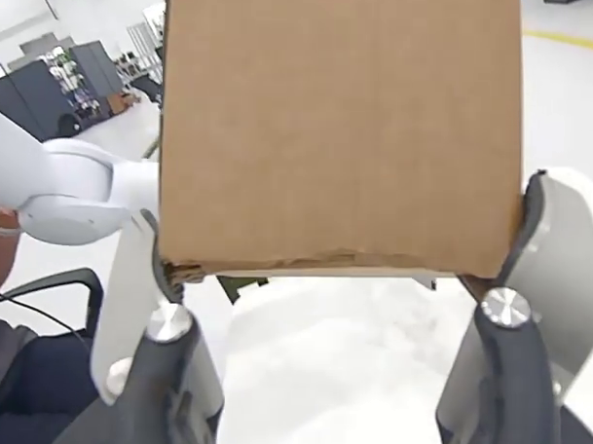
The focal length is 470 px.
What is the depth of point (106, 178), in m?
0.505
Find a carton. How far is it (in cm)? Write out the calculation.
Position in the image: (339, 98)
Endpoints: (165, 95), (522, 95)
Apparent span = 522 − 165 = 357 px
Actual span ≈ 7.9 cm
Depth = focal length × actual span / apparent span = 470 × 7.9 / 357 = 10.4 cm
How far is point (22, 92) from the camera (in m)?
4.553
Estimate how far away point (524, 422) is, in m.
0.065
